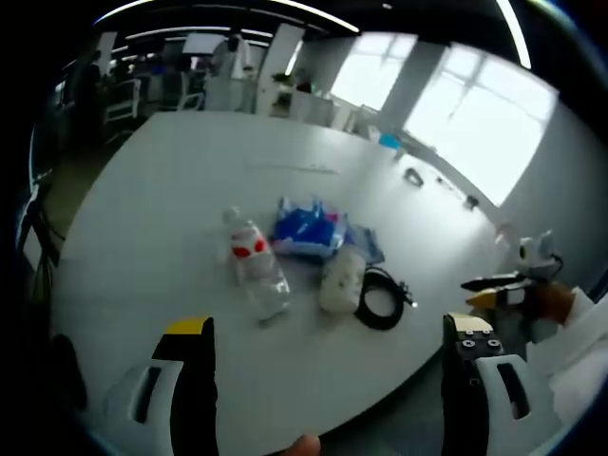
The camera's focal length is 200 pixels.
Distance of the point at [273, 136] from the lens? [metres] Maybe 0.718 m.
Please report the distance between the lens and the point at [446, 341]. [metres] Estimated at 0.079 m.
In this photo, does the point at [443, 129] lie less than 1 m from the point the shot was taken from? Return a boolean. false
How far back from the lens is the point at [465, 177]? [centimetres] The camera is 195.4 cm from the point at [465, 177].
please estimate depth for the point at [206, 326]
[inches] Close to 3.4 in.
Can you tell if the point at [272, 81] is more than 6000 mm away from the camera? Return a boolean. false
